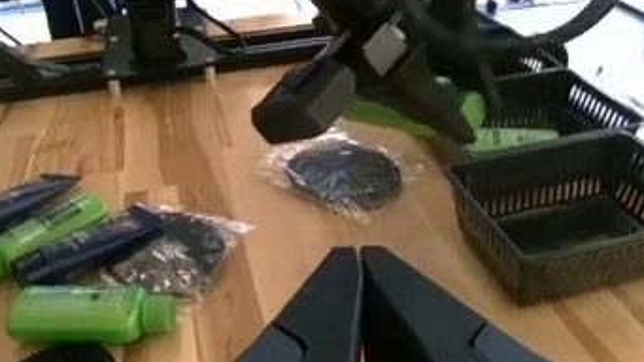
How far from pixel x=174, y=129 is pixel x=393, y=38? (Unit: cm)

36.1cm

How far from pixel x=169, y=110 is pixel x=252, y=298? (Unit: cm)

29.7cm

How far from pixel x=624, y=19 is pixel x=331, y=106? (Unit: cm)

337.3cm

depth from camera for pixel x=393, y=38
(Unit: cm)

28.9cm

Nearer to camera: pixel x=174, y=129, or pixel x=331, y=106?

pixel x=331, y=106

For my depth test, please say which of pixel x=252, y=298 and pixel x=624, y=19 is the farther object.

pixel x=624, y=19

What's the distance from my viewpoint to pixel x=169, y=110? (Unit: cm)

63.7cm

